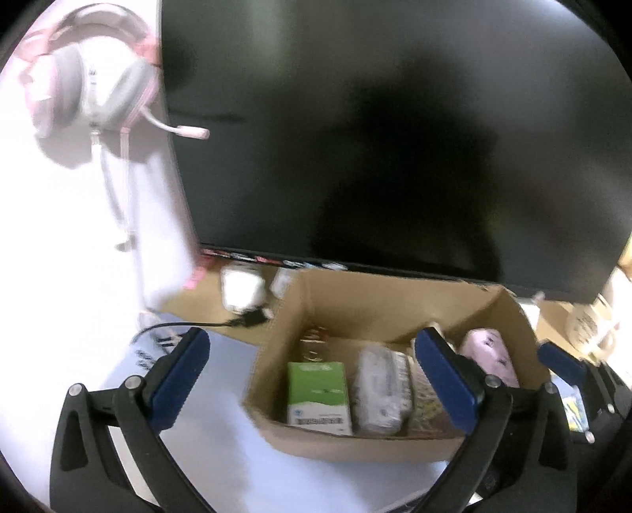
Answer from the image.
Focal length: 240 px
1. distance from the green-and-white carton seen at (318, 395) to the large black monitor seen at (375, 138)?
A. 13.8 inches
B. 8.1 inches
B.
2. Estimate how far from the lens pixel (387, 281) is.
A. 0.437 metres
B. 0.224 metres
B.
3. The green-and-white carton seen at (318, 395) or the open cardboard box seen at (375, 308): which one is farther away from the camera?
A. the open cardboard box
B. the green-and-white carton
A.
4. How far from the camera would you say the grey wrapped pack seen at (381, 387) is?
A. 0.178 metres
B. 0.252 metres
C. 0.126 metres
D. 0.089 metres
A.
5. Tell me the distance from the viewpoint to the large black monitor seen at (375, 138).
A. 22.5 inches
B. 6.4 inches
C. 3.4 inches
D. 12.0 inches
B.
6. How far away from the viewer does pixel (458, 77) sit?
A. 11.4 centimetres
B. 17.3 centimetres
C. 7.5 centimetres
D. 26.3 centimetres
A.
